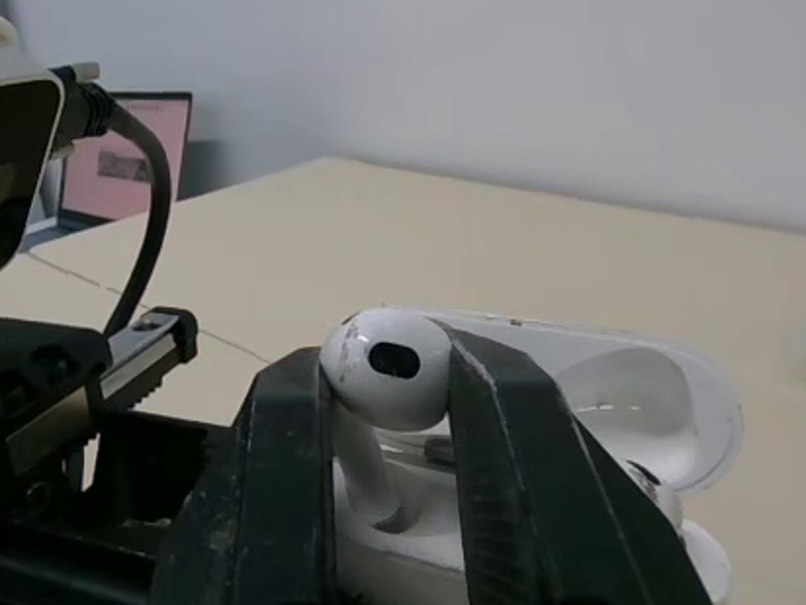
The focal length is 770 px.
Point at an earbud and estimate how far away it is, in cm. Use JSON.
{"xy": [386, 357], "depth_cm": 9.1}
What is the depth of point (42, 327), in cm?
14.2
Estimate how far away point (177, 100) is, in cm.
89.4
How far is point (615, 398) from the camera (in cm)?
10.8
